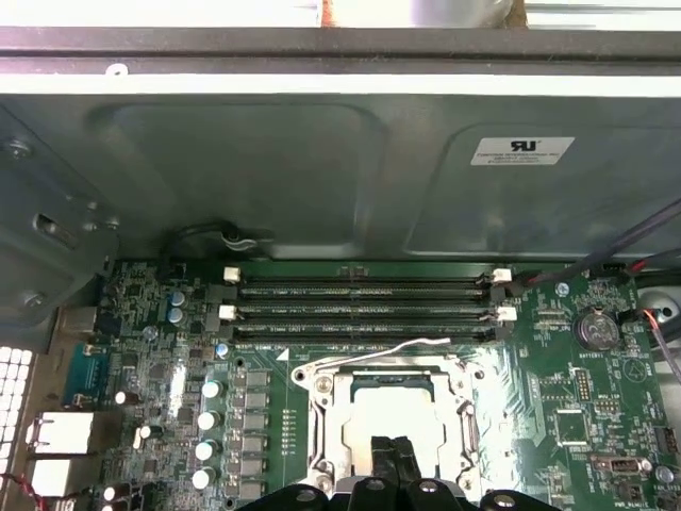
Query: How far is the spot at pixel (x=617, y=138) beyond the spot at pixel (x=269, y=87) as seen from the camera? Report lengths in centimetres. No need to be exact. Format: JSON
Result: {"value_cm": 3}
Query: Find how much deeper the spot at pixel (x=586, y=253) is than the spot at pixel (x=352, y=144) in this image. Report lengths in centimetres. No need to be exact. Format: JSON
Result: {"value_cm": 10}
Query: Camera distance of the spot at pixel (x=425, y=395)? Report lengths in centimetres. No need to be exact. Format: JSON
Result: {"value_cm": 21}
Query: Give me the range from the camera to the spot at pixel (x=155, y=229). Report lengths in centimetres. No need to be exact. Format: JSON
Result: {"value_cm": 20}
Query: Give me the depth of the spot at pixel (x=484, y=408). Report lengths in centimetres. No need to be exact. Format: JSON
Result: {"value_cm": 22}
